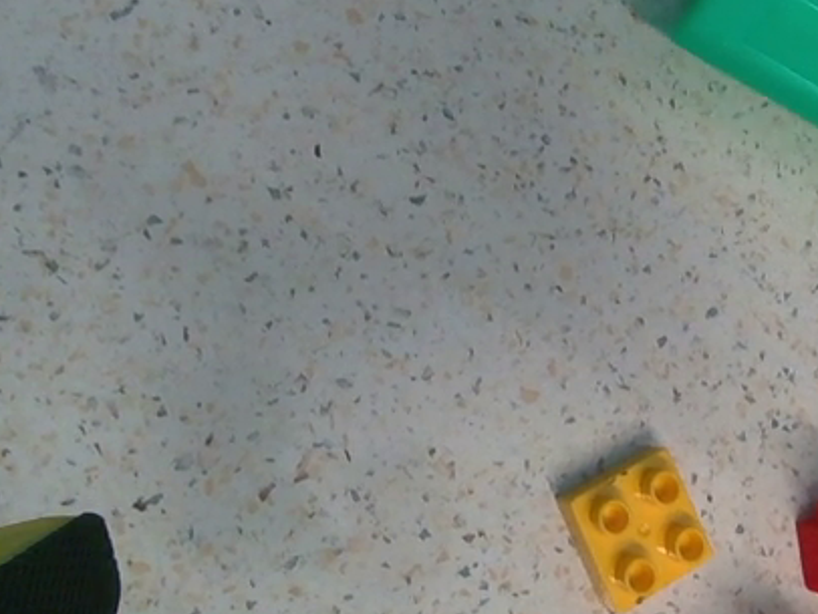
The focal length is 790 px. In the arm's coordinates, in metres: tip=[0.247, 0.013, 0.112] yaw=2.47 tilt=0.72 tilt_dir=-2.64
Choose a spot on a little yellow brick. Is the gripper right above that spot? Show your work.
Little yellow brick: pixel (639, 526)
Going straight down, the gripper lands at: (351, 488)
Gap right in the picture ~ 0.073 m
Gap up in the picture ~ -0.010 m
Picture right, in the arm's axes = (cos(yaw), sin(yaw)) = (cos(2.47), sin(2.47)) = (-0.783, 0.622)
Picture up, in the arm's axes = (-sin(yaw), cos(yaw)) = (-0.622, -0.783)
Move = gap right * picture right + gap up * picture up = 0.073 * (-0.783, 0.622) + (-0.010) * (-0.622, -0.783) = (-0.051, 0.053) m
Target = tip + move = (0.247, 0.013) + (-0.051, 0.053) = (0.196, 0.066) m
Distance to move = sqrt((-0.051)**2 + 0.053**2) = 0.074 m
Lined up (within 0.02 m)? 0.074 >= 0.02, so no
